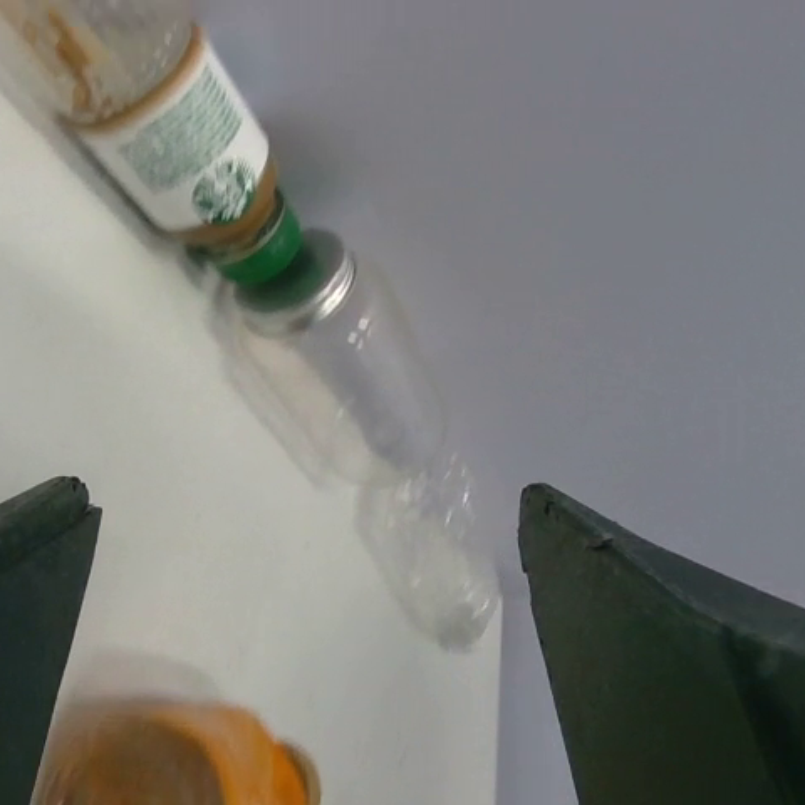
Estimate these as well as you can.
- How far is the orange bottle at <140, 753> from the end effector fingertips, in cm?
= 11.2
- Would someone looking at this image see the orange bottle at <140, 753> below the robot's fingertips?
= yes
